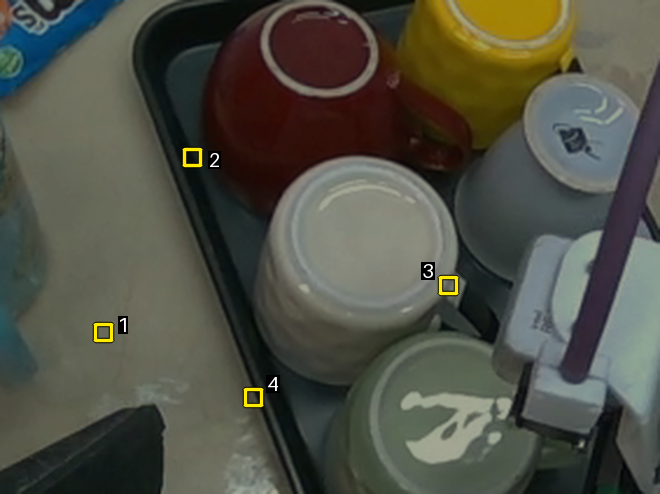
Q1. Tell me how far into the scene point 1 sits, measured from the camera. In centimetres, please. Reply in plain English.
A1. Relative to the camera, point 1 sits at a depth of 45.7 centimetres.

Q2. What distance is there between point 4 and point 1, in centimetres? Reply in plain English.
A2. As the crow flies, point 4 to point 1 is 7.8 centimetres.

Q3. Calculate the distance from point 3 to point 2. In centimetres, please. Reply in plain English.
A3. The direct distance between point 3 and point 2 works out to 17.0 centimetres.

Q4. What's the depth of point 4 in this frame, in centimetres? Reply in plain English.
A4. Seen from the camera, point 4 lies at a depth of 45.2 centimetres.

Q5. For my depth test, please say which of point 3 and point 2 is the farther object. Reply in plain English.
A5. Out of point 3 and point 2, the one further from the camera is point 2.

